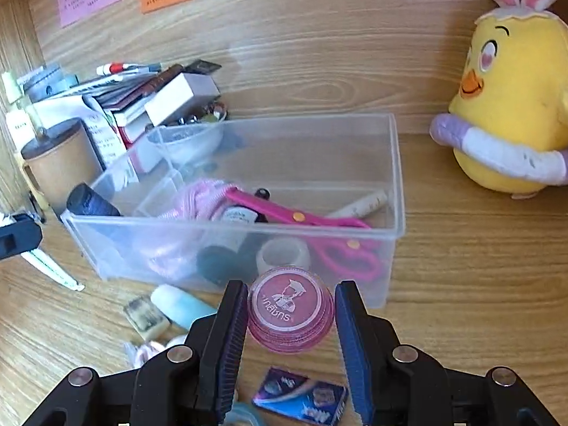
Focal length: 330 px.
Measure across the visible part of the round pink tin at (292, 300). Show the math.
True size: about 3.2 cm
Endpoints: (289, 353), (294, 266)
Size in the image = sqrt((294 - 289)^2 + (353 - 266)^2) = 87 px
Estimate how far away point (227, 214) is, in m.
0.249
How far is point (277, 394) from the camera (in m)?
0.168
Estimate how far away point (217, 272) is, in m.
0.227
